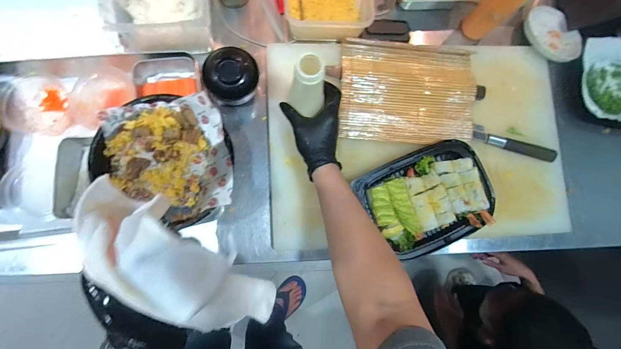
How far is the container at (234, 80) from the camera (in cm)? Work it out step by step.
Endpoints: (230, 46), (230, 105)
True size ≈ 10.8 cm
Size in pixels = 105 - 46 = 59 px
Focal length ≈ 310 px
Depth = focal length * true size / size in pixels = 310 * 10.8 / 59 = 56.7 cm
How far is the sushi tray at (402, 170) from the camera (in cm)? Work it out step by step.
Endpoints: (372, 218), (481, 163)
True size ≈ 23.1 cm
Size in pixels = sqrt((481 - 372)^2 + (218 - 163)^2) = 122 px
Depth = focal length * true size / size in pixels = 310 * 23.1 / 122 = 58.7 cm
